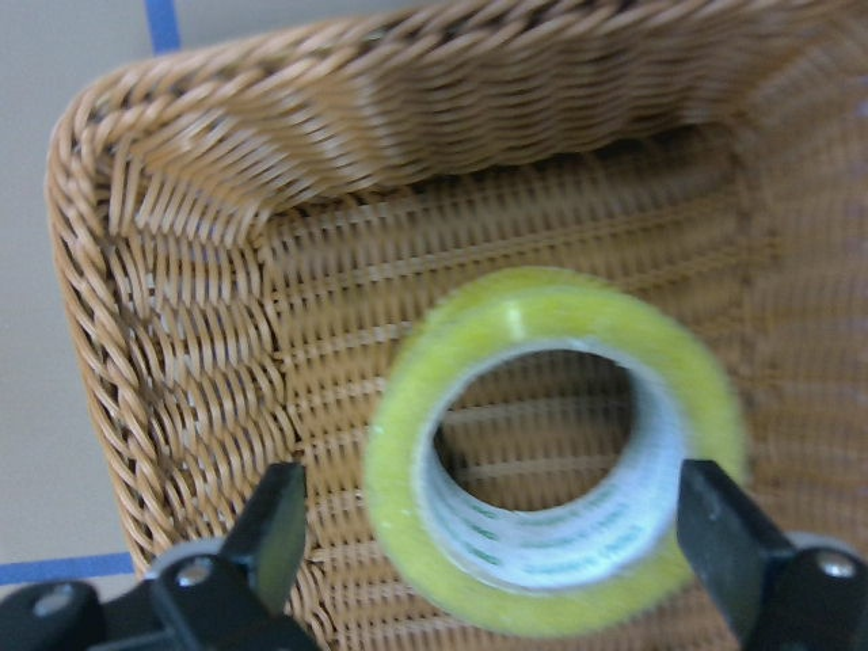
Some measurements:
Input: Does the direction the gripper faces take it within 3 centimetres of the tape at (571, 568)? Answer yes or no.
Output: No.
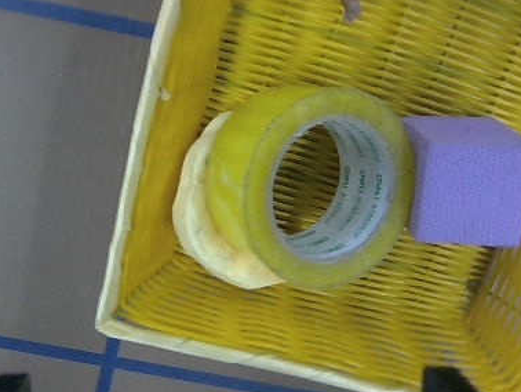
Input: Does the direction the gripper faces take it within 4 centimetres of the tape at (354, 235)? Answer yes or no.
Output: No.
